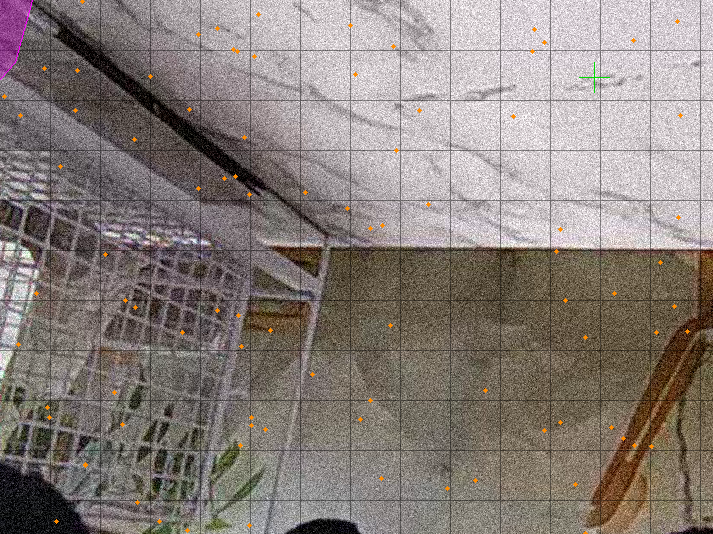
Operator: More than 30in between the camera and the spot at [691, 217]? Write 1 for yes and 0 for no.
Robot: 0
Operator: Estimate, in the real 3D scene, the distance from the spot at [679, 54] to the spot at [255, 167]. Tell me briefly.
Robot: About 8.5in.
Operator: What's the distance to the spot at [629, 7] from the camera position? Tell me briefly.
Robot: Somewhere near 9.7in.
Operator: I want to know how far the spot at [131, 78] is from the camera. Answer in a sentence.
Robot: The depth is 14.5in.
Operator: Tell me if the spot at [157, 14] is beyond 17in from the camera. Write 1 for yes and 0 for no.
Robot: 0
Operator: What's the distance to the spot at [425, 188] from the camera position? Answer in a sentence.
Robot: It's roughly 15.9in from the lens.
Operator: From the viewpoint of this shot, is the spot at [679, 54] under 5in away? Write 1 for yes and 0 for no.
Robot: 0
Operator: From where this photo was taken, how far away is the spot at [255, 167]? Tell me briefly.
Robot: 17.0in or so.
